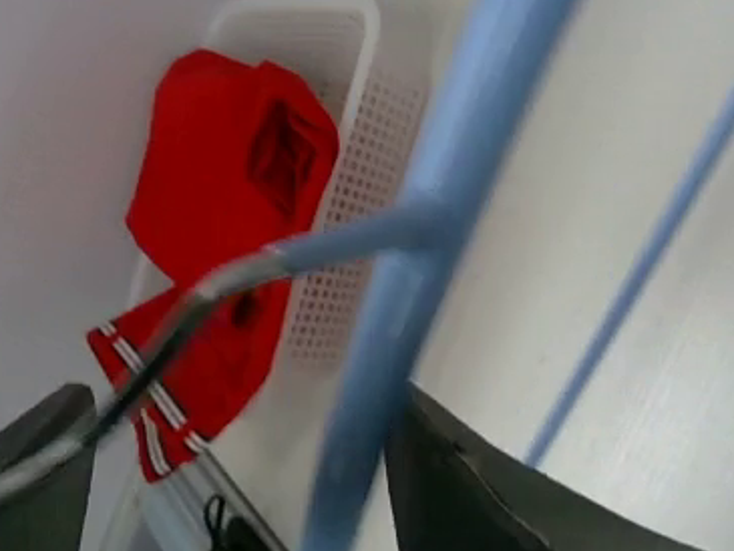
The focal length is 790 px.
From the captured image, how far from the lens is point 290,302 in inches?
23.40

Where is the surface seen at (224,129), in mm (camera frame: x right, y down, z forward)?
(-120, -122, 651)

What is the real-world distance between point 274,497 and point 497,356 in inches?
11.01

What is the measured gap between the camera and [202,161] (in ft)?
2.245

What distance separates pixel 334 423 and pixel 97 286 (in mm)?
743

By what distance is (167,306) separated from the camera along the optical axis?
0.735 m

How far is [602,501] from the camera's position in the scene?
0.509m

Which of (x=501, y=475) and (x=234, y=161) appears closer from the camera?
(x=501, y=475)

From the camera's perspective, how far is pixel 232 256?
2.162ft

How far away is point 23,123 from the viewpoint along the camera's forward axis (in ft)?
2.291

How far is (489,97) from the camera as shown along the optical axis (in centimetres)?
10.0

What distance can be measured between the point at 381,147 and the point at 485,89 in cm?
53.7

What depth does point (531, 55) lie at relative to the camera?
0.098 meters

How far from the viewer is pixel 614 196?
54.2 centimetres

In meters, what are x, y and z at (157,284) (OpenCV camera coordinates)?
(-0.215, 0.009, 0.790)

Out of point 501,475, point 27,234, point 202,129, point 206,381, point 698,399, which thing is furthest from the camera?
point 27,234

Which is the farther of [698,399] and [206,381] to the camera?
[206,381]

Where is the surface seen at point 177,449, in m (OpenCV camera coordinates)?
(-0.153, 0.141, 0.622)

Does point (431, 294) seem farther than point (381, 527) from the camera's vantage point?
No

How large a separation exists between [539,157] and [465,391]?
178mm

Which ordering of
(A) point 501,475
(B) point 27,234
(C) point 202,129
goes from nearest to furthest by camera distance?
(A) point 501,475, (C) point 202,129, (B) point 27,234

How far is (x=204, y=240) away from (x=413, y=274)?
0.600m
